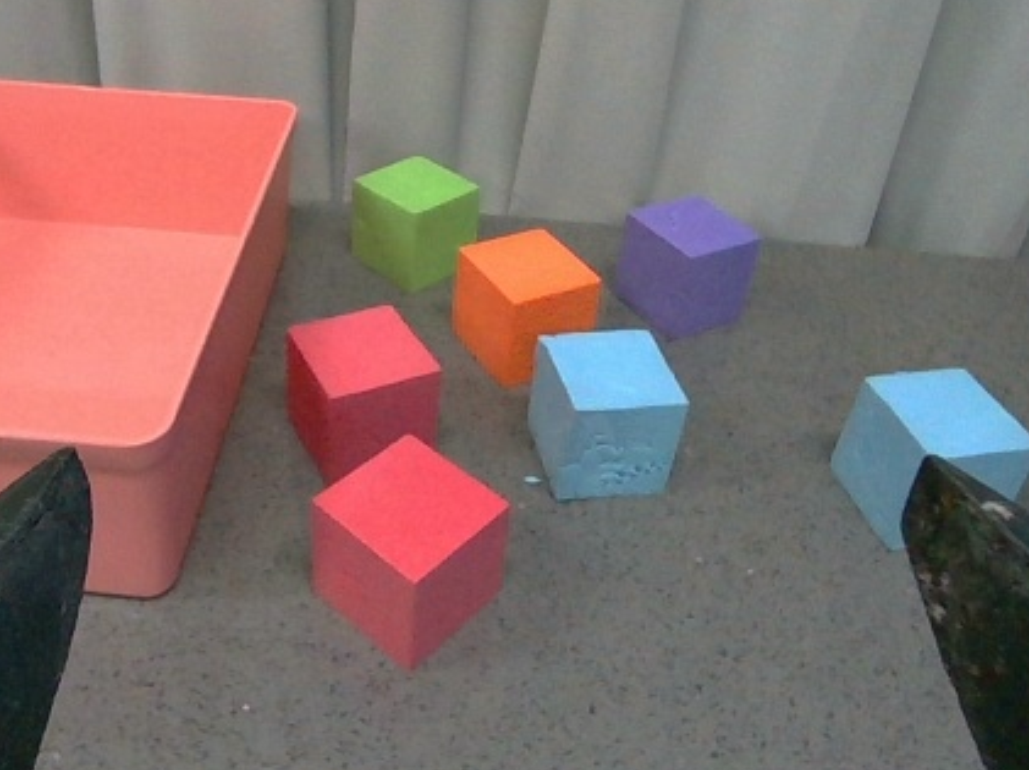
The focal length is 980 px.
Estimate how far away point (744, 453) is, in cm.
52.8
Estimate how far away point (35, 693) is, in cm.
8.8
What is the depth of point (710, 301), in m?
0.61
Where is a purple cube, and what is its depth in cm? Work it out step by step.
Pixel: (685, 257)
Edges: (622, 254), (751, 280)
Span in pixels = √((751 - 622)² + (280 - 254)²) = 132 px
Actual span ≈ 8.1 cm
Distance from the camera = focal length × actual span / span in pixels = 980 × 8.1 / 132 = 60.1 cm
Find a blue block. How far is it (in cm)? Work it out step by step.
Pixel: (934, 411)
Edges: (841, 482), (1004, 410)
Span in pixels = √((1004 - 841)² + (482 - 410)²) = 178 px
Actual span ≈ 8.3 cm
Distance from the camera = focal length × actual span / span in pixels = 980 × 8.3 / 178 = 45.7 cm
